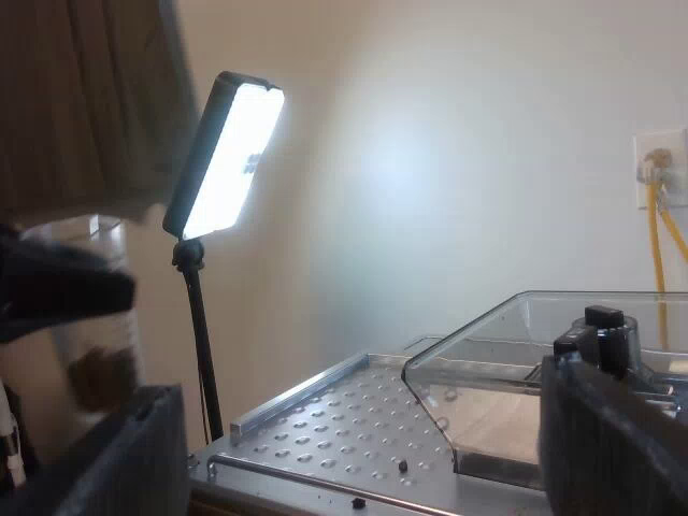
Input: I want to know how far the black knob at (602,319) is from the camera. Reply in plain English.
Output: 0.36m or so.
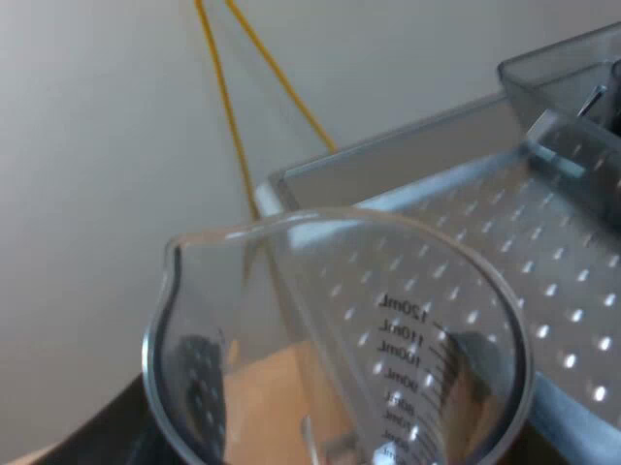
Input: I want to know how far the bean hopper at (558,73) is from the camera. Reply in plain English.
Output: 0.33m or so.
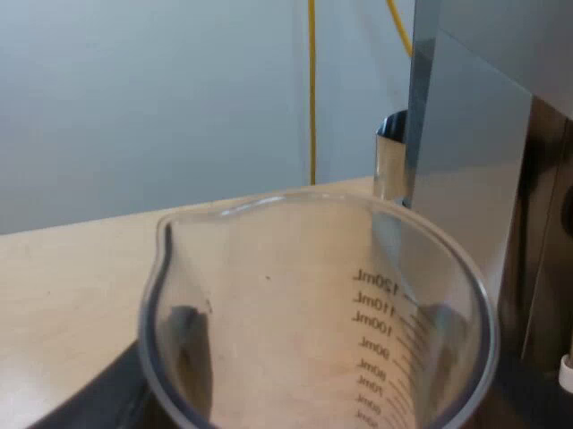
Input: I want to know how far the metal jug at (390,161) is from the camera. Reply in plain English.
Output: 0.45m or so.
